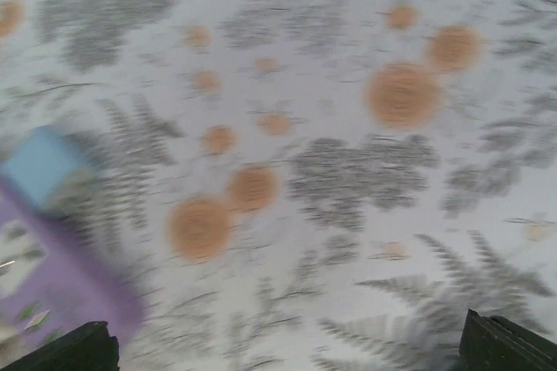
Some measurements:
[request] If this photo were turned upside down, which would then appear higher in it: the blue cube near [48, 171] or the purple socket block near [71, 288]?
[reply] the purple socket block
[request] Which way, left or right, should the robot turn its wrist to bring the blue cube near [48, 171] to the middle of the picture?
[reply] left
[request] Scanning the camera image from right to left, does the purple socket block near [71, 288] show up later than the gripper?
[reply] yes
